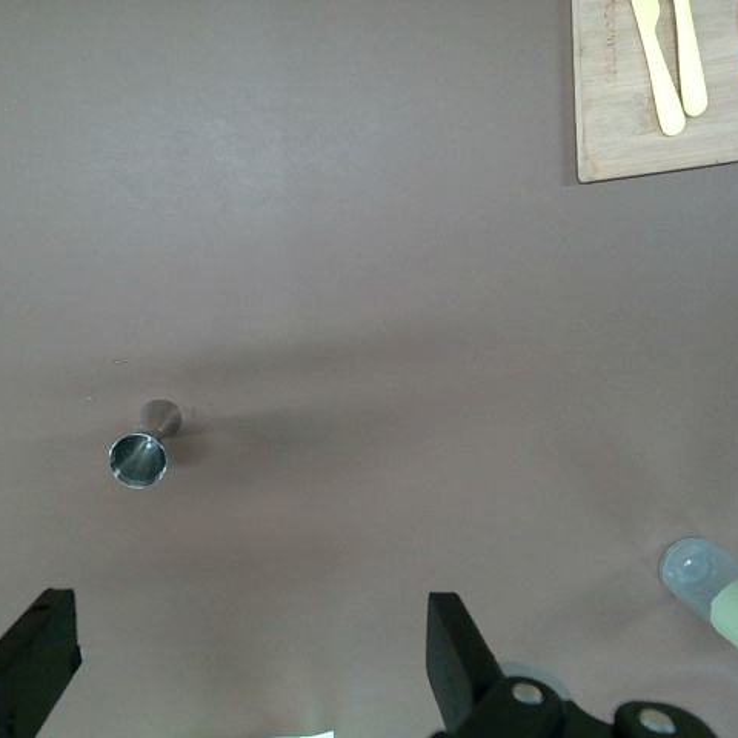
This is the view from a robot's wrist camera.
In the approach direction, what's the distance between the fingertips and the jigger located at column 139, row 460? approx. 342 millimeters
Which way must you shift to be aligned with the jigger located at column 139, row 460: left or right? left
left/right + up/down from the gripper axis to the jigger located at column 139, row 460 left by 122 millimeters, down by 40 millimeters
